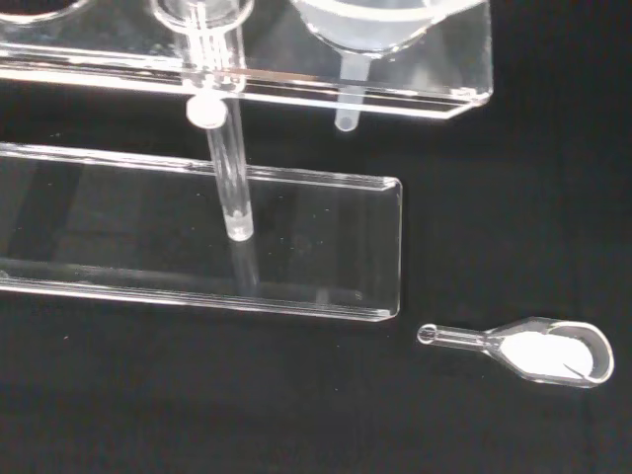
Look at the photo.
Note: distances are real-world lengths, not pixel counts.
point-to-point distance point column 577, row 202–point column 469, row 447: 176 mm
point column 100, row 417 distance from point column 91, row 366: 28 mm
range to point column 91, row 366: 333 mm
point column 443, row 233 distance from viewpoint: 380 mm
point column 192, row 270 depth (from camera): 360 mm
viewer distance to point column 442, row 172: 400 mm
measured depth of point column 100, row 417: 321 mm
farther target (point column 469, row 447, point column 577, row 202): Point column 577, row 202
